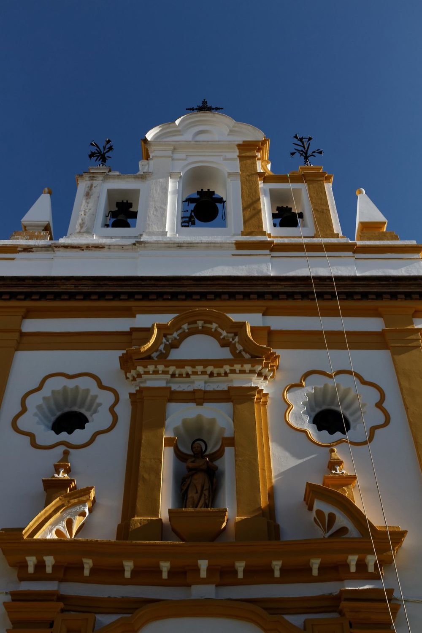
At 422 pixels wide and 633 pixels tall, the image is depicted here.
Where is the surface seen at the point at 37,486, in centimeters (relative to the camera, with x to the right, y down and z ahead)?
(-186, 183, 877)

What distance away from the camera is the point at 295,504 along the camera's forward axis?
859 centimetres

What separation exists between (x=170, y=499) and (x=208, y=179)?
693cm

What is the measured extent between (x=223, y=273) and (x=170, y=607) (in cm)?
514

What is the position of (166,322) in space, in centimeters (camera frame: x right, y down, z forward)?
(-58, 7, 1066)

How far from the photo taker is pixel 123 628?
7422mm

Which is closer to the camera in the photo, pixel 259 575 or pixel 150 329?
pixel 259 575

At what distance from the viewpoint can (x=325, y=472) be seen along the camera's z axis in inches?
352

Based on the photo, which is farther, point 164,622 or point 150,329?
point 150,329

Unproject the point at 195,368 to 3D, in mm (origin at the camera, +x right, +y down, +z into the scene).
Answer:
(-183, 616, 9719)

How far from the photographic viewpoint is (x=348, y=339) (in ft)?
34.3

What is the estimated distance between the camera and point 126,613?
25.0ft

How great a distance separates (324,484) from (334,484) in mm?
111

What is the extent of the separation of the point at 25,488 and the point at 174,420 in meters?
1.80

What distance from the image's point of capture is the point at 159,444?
355 inches

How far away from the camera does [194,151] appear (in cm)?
1391

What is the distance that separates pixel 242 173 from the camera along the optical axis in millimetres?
13344

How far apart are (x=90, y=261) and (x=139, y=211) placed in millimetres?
1518

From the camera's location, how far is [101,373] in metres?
10.1

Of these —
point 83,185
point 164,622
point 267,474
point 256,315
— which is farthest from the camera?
point 83,185

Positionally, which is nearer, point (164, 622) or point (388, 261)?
point (164, 622)

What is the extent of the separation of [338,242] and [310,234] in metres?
0.61

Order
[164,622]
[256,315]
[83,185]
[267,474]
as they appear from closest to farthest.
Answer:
[164,622], [267,474], [256,315], [83,185]
